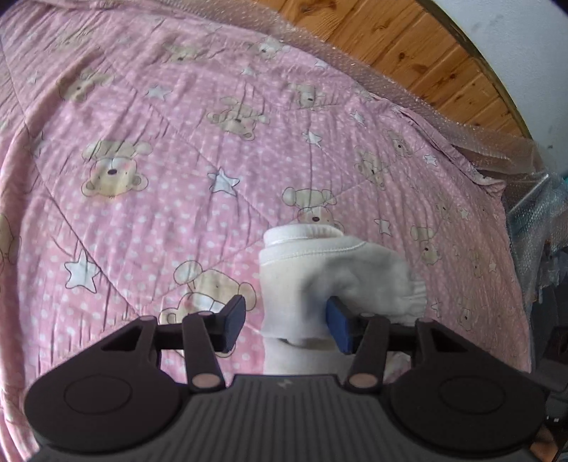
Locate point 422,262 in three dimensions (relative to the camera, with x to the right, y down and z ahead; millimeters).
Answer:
(167, 26, 294)

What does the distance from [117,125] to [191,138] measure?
0.07 m

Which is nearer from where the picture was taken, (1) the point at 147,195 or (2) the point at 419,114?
(1) the point at 147,195

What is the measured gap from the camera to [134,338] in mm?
80

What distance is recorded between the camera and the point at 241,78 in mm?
268

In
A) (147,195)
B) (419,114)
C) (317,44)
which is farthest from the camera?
(419,114)

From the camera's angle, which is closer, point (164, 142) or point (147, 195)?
point (147, 195)

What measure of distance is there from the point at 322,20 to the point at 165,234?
1.255 ft

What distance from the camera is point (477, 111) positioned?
414 mm

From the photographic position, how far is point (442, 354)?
0.211 feet

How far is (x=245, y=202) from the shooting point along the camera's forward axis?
0.687ft

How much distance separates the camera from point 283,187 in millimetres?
234

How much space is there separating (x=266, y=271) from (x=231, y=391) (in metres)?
0.10

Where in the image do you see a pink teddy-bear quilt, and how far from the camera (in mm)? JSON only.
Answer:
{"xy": [149, 149], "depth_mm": 184}

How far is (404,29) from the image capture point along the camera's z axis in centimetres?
29.2

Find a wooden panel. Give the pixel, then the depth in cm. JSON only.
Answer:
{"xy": [408, 39], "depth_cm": 30.9}

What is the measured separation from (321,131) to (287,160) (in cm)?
8.2

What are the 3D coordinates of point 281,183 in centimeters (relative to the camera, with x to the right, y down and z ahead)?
(-0.4, -5.2, 23.5)

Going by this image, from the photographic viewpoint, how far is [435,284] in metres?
0.29

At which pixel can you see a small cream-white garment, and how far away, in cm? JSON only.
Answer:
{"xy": [320, 270], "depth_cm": 15.2}
